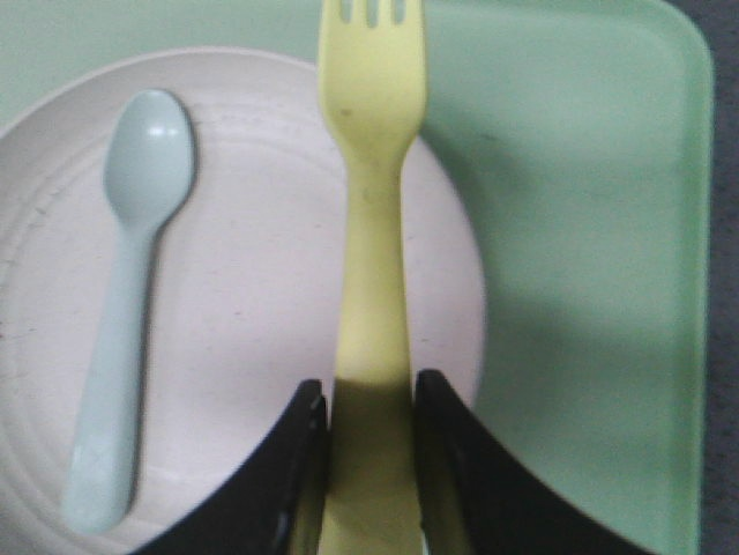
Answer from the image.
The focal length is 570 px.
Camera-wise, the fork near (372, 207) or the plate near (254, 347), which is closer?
The fork
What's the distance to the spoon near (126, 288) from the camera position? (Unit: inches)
8.6 in
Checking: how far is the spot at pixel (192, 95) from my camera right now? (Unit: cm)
23.0 cm
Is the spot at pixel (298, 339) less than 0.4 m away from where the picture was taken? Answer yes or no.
Yes
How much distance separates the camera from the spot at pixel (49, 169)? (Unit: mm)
225 mm
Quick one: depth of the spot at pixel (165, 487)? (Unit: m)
0.207 m
